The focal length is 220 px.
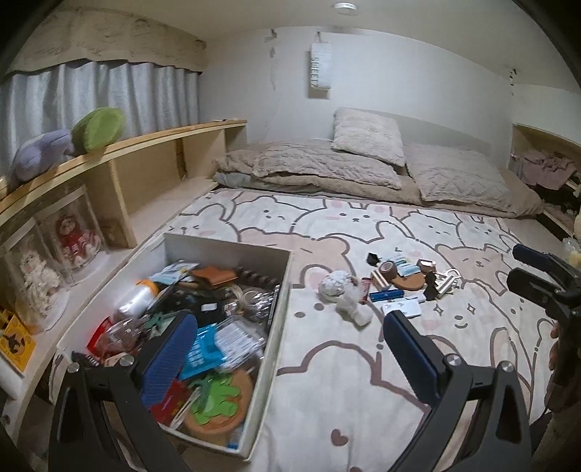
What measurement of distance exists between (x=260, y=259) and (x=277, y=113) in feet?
3.777

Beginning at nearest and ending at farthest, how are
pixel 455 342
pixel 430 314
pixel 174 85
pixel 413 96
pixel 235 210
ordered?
pixel 455 342 < pixel 430 314 < pixel 235 210 < pixel 174 85 < pixel 413 96

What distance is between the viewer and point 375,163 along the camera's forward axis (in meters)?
0.954

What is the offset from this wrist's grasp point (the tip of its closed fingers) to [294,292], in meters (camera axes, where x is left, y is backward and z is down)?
(-0.013, -0.329, 0.055)

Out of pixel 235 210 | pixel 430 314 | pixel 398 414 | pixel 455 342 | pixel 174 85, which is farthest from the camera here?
pixel 174 85

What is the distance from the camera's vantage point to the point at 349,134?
965mm

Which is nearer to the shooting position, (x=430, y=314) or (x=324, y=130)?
(x=430, y=314)

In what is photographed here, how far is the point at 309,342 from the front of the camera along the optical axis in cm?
34.6

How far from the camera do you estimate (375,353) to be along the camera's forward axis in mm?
319

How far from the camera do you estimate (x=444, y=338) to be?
0.320 m

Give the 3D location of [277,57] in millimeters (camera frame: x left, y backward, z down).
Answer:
(61, -959, -1136)

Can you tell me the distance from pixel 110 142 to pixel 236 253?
40.6 cm

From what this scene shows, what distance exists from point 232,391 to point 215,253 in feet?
0.843

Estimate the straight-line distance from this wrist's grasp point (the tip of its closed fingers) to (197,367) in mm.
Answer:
155

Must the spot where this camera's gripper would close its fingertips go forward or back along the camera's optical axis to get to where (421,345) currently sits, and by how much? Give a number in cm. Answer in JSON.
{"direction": "back", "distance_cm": 5.7}

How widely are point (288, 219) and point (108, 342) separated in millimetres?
627

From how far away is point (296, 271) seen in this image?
0.521 meters

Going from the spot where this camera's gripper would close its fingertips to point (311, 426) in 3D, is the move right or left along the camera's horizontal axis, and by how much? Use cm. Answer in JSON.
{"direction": "right", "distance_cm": 2.9}

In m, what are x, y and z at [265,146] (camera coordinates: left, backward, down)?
(0.119, -1.093, -0.546)

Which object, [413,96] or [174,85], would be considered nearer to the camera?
[174,85]

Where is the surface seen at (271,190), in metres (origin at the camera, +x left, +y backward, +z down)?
(0.073, -0.958, -0.259)

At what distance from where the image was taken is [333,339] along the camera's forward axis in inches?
13.76

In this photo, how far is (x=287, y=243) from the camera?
2.044 feet

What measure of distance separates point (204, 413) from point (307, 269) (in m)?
0.393

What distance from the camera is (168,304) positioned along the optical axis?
0.983 feet

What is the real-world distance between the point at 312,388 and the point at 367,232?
20.24 inches

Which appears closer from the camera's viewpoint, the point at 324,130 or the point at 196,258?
the point at 196,258
